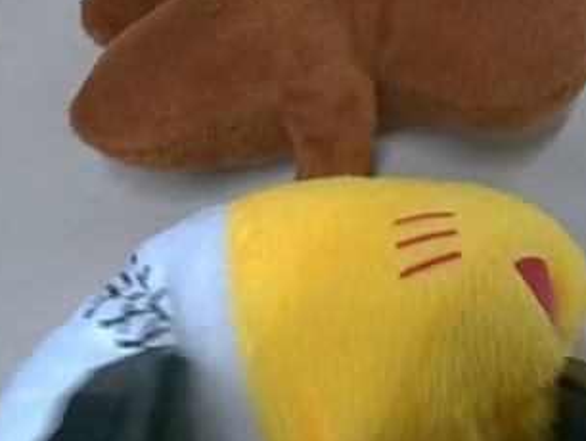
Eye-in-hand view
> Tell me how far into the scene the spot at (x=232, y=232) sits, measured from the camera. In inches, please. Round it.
about 4 inches
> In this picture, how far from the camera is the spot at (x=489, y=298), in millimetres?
about 88 millimetres
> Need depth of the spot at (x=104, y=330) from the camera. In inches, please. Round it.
about 4 inches
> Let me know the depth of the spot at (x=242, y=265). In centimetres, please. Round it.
about 9 centimetres
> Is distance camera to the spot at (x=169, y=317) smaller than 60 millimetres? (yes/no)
no
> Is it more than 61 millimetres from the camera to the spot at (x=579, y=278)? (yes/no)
yes
